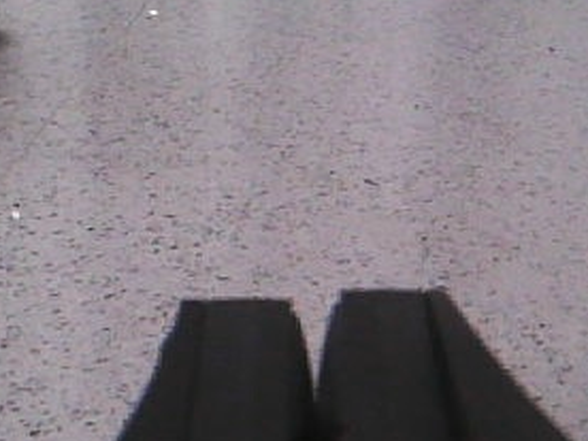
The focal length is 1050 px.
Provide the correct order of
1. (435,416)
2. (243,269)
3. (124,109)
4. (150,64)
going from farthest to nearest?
(150,64) > (124,109) > (243,269) > (435,416)

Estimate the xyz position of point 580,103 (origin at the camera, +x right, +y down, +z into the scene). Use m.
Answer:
(0.119, -0.049, 0.436)

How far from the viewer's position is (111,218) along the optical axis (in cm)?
33.7

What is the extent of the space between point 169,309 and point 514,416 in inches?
8.45

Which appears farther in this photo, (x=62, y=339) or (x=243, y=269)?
(x=243, y=269)

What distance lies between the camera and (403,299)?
110mm

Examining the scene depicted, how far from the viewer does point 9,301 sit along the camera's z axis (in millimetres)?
296

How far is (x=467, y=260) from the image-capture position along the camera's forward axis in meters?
0.326

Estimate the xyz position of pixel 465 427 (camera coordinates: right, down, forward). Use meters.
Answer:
(0.014, 0.016, 0.086)

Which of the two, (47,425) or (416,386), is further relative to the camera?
(47,425)

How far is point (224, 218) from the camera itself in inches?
13.41

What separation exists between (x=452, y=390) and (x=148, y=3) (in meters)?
0.461

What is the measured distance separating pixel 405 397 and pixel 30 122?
32.4cm

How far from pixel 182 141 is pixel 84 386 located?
5.55 inches

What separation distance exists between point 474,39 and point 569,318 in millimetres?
230

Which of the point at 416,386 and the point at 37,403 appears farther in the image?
the point at 37,403

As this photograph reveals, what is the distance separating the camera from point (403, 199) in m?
0.358

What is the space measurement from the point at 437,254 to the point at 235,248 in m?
0.062

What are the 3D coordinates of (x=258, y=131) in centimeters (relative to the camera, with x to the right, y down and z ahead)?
(-1.3, -3.4, 39.9)

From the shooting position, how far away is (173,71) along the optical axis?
0.446 meters

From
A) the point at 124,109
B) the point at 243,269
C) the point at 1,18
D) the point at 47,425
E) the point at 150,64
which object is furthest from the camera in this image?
the point at 1,18

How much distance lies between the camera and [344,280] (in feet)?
1.031

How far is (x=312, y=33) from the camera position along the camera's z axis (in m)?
0.497
